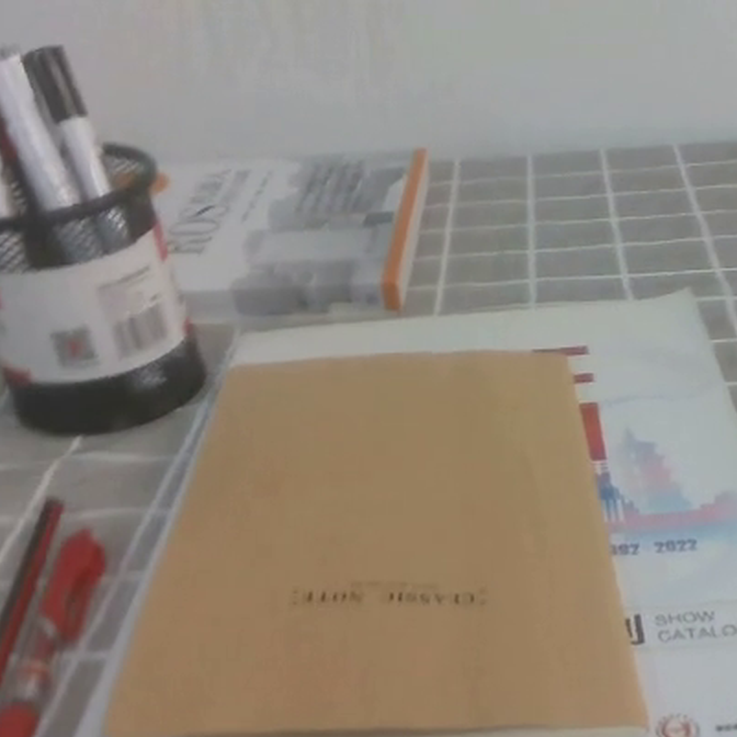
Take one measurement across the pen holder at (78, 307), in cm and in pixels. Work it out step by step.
True span ~ 9.3 cm
Edge pixels: (55, 213), (108, 431)
Span in pixels = sqrt((108 - 55)**2 + (431 - 213)**2) = 224 px
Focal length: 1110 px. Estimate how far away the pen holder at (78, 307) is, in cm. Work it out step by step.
Distance = focal length * true span / span in pixels = 1110 * 9.3 / 224 = 46.1 cm
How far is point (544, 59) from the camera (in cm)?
72.2
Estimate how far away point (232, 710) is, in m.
0.293
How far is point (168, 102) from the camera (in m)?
0.741
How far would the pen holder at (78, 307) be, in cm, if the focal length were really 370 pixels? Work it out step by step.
Distance = focal length * true span / span in pixels = 370 * 9.3 / 224 = 15.4 cm
